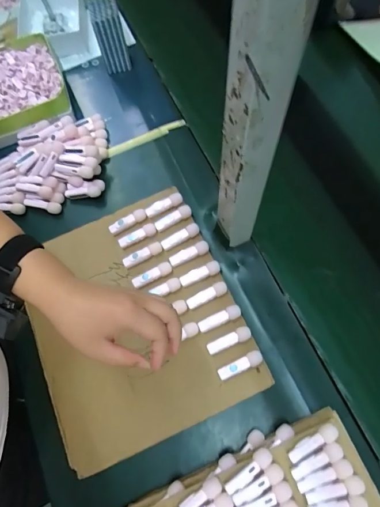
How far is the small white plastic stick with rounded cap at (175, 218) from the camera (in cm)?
57.2
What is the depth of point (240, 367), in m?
0.480
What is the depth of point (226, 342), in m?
0.494
